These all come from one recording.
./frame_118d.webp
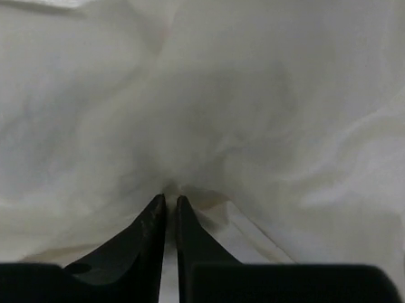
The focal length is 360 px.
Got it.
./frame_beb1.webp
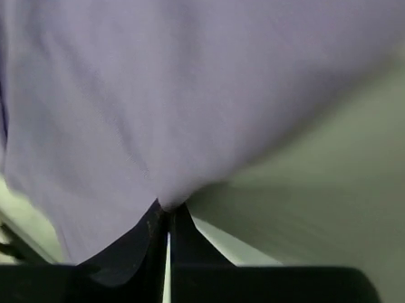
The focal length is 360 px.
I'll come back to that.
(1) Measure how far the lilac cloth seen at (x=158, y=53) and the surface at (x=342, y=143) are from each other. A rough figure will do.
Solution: 58 millimetres
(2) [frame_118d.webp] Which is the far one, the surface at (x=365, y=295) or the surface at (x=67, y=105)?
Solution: the surface at (x=67, y=105)
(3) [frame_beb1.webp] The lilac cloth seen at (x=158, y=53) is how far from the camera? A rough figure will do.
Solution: 108 millimetres
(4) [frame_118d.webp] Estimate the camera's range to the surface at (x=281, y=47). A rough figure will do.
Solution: 135 millimetres
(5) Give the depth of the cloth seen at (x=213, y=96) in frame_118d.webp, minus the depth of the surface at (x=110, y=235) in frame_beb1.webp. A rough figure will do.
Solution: -71 millimetres
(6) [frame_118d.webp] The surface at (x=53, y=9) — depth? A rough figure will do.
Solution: 123 millimetres
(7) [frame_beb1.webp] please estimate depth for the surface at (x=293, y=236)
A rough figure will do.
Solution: 112 millimetres
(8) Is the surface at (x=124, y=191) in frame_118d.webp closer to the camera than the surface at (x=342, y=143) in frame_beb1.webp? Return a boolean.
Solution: false
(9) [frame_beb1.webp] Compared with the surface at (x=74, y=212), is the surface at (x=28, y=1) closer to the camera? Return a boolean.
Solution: true
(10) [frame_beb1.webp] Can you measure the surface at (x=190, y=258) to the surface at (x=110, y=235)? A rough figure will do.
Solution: 136 millimetres
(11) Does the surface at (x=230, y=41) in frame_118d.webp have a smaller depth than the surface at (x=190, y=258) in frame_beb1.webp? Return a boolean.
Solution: false
